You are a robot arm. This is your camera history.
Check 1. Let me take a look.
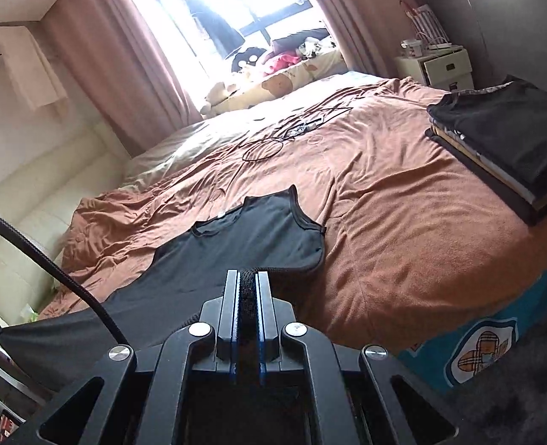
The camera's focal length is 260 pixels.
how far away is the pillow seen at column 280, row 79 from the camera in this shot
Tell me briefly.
It's 5.2 feet away.
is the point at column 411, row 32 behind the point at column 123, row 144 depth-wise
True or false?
False.
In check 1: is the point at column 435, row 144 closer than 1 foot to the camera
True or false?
False.
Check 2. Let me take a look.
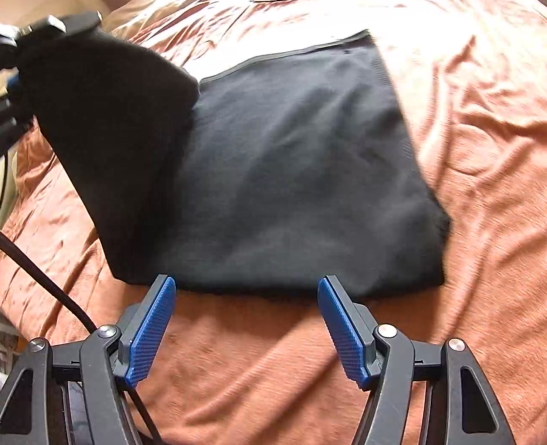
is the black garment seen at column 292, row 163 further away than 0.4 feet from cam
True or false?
True.
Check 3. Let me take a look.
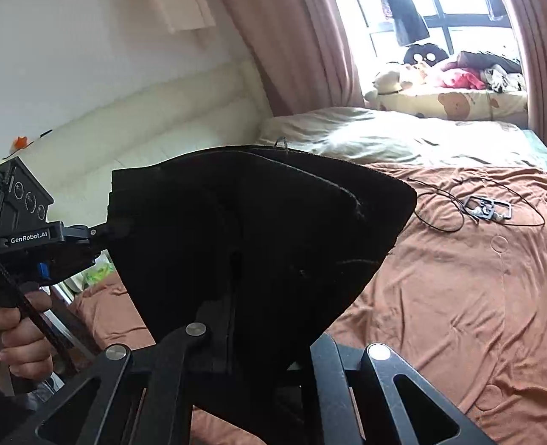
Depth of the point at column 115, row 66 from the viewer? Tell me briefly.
The point at column 115, row 66 sits about 3.5 feet away.
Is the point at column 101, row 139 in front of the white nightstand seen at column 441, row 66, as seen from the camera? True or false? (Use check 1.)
False.
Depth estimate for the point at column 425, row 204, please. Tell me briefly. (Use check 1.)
About 1.2 feet from the camera.
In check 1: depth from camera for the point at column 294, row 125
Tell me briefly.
Close to 3.2 feet.
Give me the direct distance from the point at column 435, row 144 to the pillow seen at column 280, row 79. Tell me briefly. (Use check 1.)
Around 4.5 feet, point to point.
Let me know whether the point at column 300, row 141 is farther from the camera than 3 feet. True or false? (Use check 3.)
True.
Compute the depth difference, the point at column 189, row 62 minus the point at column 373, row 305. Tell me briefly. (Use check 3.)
The point at column 189, row 62 is farther by 3.0 feet.
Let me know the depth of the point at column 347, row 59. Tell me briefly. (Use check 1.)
The depth is 4.8 feet.
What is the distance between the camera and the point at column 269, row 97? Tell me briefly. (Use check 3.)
5.9 feet from the camera.
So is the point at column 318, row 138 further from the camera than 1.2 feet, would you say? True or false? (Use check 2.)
False.
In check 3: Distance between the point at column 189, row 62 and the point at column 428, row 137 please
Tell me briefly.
Somewhere around 4.6 feet.
